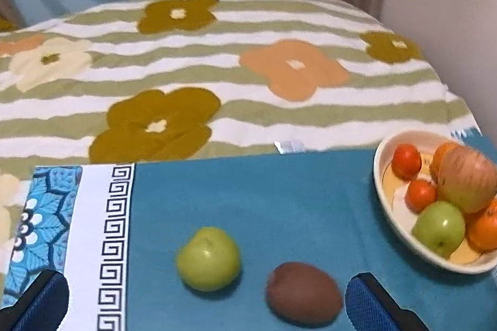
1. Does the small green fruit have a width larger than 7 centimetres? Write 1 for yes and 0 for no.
0
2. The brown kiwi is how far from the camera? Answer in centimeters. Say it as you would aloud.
twenty-three centimetres
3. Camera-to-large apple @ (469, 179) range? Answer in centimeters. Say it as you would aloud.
twenty-four centimetres
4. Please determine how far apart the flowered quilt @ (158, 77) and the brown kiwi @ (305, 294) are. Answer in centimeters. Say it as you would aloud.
sixty-eight centimetres
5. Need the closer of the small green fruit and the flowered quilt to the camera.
the small green fruit
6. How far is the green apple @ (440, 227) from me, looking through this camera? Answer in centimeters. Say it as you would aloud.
twenty-four centimetres
